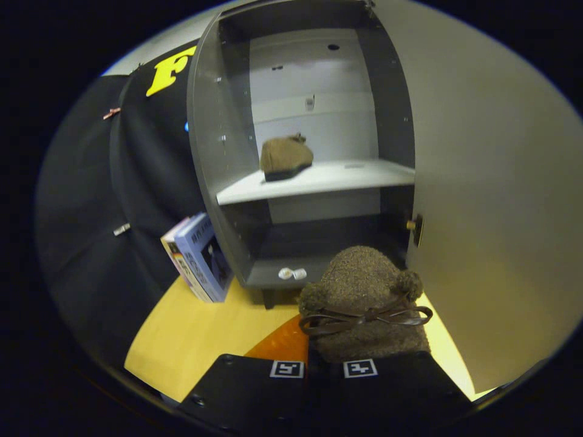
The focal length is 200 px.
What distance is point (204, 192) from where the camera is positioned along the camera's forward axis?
1.003 feet

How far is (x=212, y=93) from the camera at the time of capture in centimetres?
29.7

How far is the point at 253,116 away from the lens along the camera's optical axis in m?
0.504

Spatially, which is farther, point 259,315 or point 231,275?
point 231,275

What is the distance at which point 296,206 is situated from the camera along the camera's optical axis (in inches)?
22.17

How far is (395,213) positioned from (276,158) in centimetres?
28.9

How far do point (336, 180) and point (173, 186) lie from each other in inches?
29.37

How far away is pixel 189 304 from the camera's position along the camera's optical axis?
0.502m

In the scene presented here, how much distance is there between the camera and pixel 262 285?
348 mm

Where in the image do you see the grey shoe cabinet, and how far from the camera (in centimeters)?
(208,158), 31.3 centimeters

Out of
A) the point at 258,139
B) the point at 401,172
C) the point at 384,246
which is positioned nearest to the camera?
the point at 401,172

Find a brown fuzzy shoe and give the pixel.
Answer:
(362, 291)

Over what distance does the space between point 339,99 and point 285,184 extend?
37.1 centimetres

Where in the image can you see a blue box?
(202,258)

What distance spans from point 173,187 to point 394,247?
851 mm

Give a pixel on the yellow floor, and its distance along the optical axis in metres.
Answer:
(193, 328), 0.409 metres

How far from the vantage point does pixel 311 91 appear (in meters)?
0.450

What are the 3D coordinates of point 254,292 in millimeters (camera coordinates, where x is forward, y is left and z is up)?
(513, 110, -231)

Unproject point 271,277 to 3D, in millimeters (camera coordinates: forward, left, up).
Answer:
(359, 40, -126)

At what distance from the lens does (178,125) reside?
676mm

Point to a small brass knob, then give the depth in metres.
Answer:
(412,224), 0.312 metres
